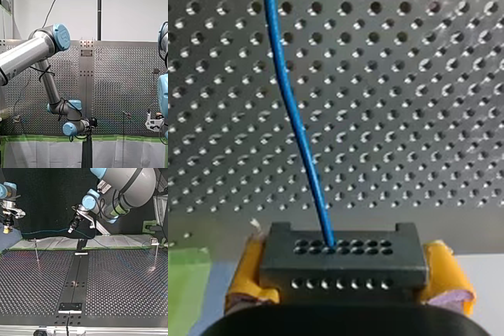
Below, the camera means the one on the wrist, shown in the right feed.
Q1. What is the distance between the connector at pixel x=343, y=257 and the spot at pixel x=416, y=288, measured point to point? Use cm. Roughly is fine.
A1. around 2cm

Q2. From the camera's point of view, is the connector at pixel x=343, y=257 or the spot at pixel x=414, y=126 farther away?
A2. the spot at pixel x=414, y=126

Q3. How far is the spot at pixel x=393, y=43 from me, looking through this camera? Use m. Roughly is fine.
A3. around 0.34m

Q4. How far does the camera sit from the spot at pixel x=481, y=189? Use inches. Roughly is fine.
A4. around 16in

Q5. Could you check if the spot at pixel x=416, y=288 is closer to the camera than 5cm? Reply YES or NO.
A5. NO

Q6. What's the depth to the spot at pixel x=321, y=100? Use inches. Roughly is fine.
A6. around 14in

